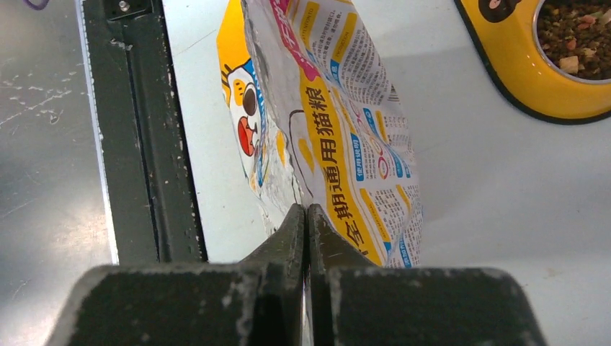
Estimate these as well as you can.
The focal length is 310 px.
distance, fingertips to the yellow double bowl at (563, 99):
0.410 m
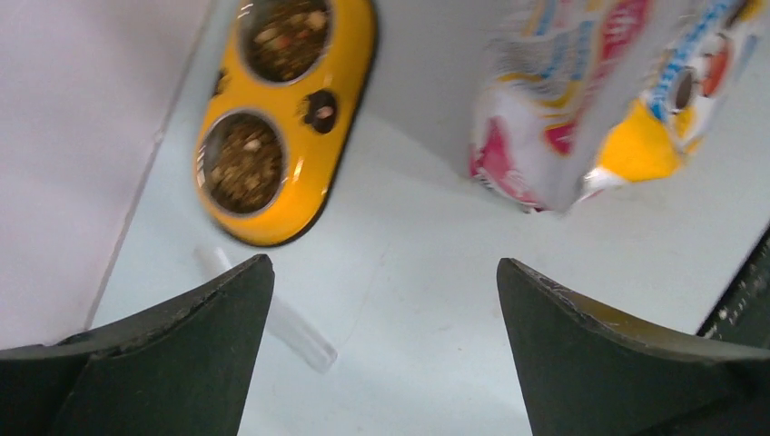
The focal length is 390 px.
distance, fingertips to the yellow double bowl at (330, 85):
0.360 m
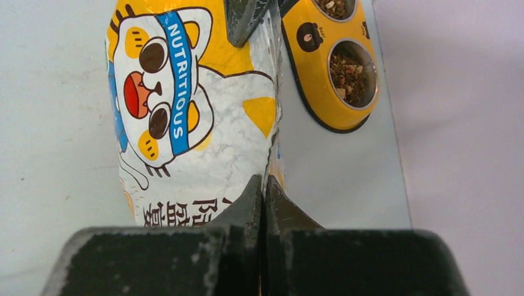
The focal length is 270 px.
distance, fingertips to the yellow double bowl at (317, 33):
0.395 m
